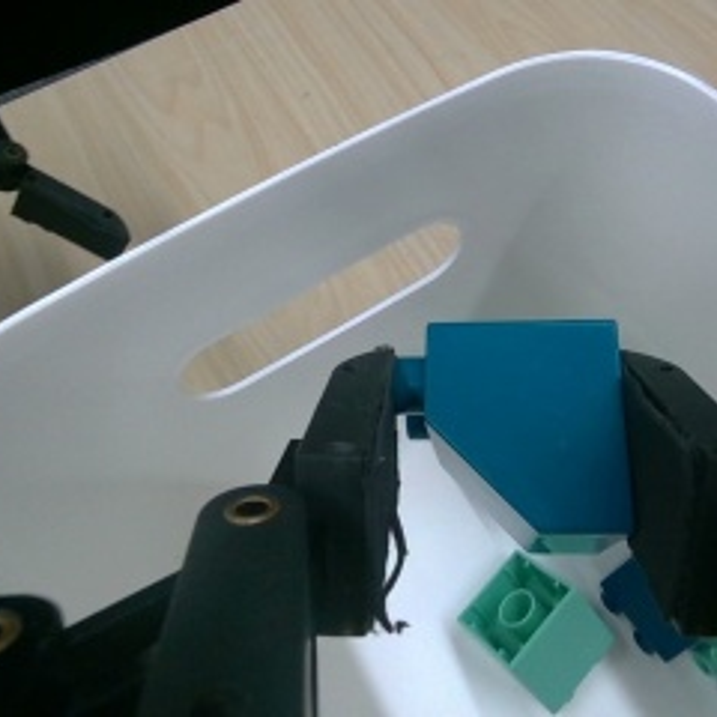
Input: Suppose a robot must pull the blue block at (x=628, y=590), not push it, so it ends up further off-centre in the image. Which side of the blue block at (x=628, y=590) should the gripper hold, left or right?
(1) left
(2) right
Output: (2) right
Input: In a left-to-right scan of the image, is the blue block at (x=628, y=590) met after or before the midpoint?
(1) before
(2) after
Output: (2) after
